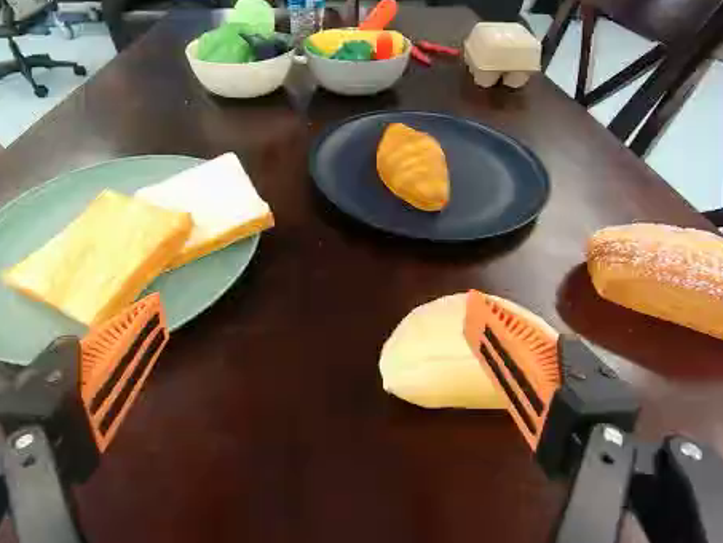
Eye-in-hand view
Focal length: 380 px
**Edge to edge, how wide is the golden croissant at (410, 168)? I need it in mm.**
74 mm

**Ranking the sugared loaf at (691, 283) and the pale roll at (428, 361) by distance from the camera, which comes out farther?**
the sugared loaf

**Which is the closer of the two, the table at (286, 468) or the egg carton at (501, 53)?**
the table

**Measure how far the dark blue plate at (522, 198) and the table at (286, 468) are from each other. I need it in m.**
0.330 m

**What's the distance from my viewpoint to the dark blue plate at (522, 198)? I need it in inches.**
15.2 in

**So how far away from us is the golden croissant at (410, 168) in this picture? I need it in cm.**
38.0 cm

